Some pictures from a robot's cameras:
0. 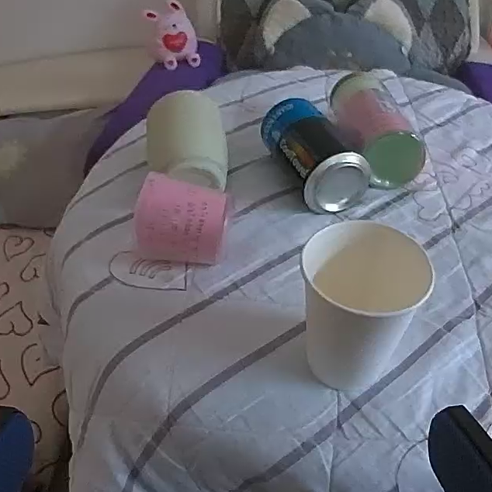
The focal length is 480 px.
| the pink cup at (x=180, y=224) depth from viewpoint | 348 millimetres |
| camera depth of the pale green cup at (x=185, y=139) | 404 millimetres |
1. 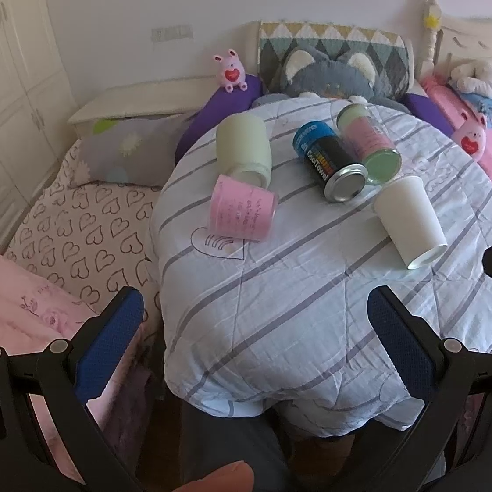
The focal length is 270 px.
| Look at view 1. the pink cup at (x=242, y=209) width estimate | 66 millimetres |
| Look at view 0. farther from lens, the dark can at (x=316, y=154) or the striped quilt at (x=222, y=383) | the dark can |
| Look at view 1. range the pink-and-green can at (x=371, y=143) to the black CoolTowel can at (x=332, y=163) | 76 millimetres |
